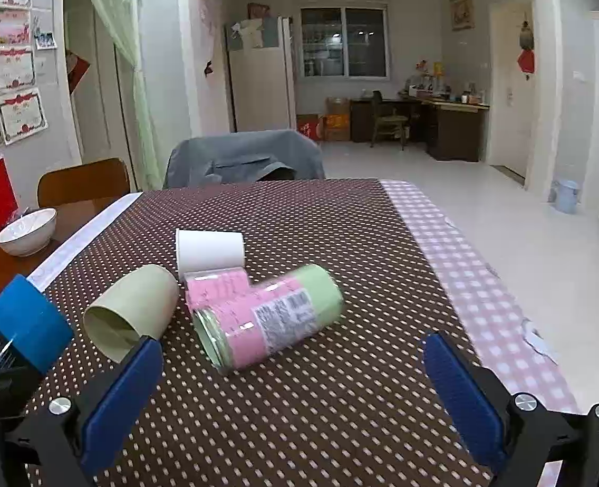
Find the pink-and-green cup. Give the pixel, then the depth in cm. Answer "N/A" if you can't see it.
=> 270,315, 27.4 centimetres
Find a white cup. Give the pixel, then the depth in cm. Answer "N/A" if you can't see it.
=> 210,251, 39.8 centimetres
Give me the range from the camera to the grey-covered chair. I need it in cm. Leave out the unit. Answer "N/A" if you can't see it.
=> 99.9
